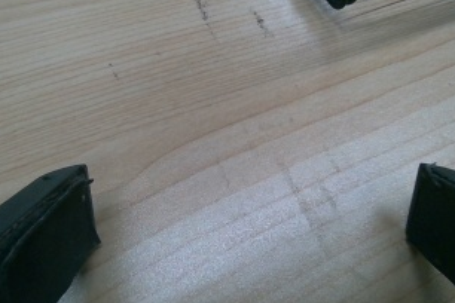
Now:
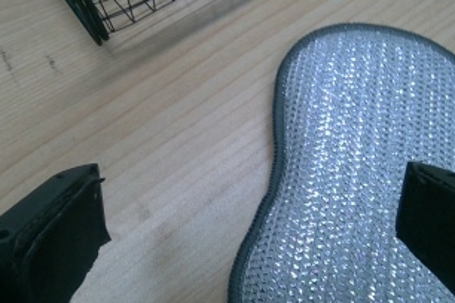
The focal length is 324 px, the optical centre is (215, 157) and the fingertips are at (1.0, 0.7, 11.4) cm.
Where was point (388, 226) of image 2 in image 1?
out of view
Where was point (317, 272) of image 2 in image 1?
out of view
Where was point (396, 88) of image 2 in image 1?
out of view
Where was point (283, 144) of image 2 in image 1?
out of view
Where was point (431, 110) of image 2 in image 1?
out of view
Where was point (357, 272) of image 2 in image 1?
out of view
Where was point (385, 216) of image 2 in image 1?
out of view
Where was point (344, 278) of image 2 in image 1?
out of view
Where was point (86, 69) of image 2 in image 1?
[306, 37]
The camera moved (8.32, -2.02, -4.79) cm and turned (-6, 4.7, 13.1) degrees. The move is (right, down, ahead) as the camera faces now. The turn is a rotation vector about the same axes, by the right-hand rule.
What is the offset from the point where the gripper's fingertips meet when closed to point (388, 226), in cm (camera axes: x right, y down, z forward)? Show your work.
Match in image 1: out of view, so can't triangulate
Depth ≈ 12.6 cm
Right of the camera = (x − centre x) × depth / focal length = (388 − 215) × 12.6 / 324 = 6.7 cm
Down from the camera = (y − centre y) × depth / focal length = (226 − 157) × 12.6 / 324 = 2.7 cm
Offset = (right, down, depth) − fingertips = (6.7, 2.7, 12.6) − (1.0, 0.7, 11.4) = (5.7, 2.0, 1.2) cm
Between the fingers? no
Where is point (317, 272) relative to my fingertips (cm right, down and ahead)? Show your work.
Match in image 1: out of view, so can't triangulate
Depth ≈ 12.1 cm
Right of the camera = (x − centre x) × depth / focal length = (317 − 215) × 12.1 / 324 = 3.8 cm
Down from the camera = (y − centre y) × depth / focal length = (272 − 157) × 12.1 / 324 = 4.3 cm
Offset = (right, down, depth) − fingertips = (3.8, 4.3, 12.1) − (1.0, 0.7, 11.4) = (2.8, 3.6, 0.7) cm
Between the fingers? no
